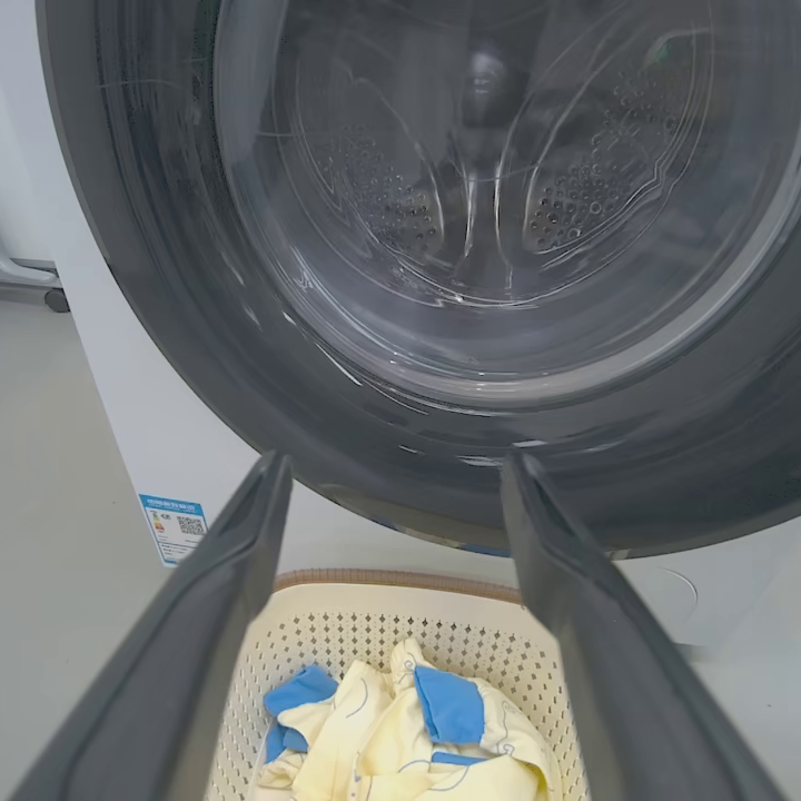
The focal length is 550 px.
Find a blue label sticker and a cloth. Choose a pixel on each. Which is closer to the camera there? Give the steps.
Blue label sticker: at (176, 518), depth ≈ 52.9 cm
Cloth: at (418, 735), depth ≈ 40.7 cm
Depths: 40.7 < 52.9
Closer to the camera: cloth
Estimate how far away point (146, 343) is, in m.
0.411
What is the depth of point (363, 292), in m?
0.388
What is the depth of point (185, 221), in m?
0.333
